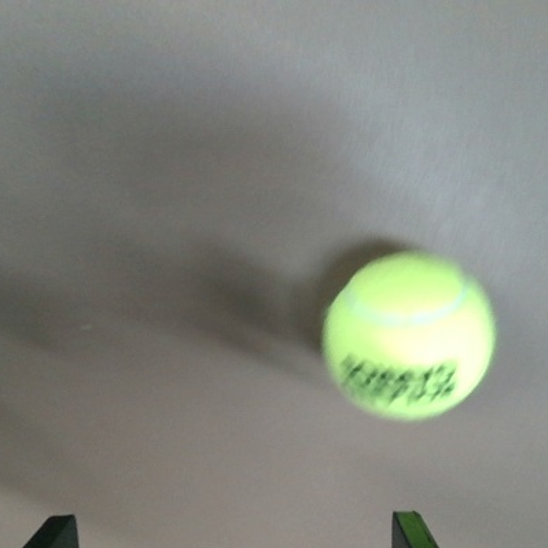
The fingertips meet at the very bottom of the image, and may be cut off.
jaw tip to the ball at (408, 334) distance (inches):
3
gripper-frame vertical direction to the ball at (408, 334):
up
